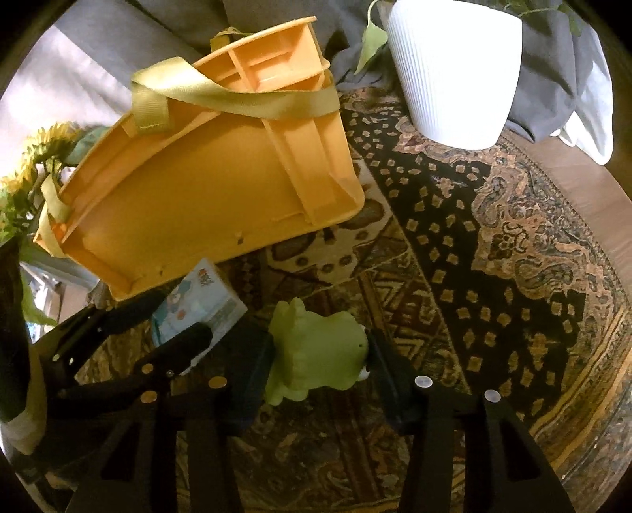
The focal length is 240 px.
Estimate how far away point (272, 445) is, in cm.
11.7
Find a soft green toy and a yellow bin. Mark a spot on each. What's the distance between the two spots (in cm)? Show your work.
Soft green toy: pixel (319, 351), depth: about 10.4 cm
Yellow bin: pixel (218, 188), depth: about 14.2 cm
Offset in the image plane: about 11.2 cm
Depth offset = 14.2 - 10.4 = 3.8 cm
Total distance = sqrt(offset in the image plane^2 + depth offset^2) = sqrt(11.2^2 + 3.8^2) = 11.8 cm
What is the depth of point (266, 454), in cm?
11.5
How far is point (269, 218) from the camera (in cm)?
17.9
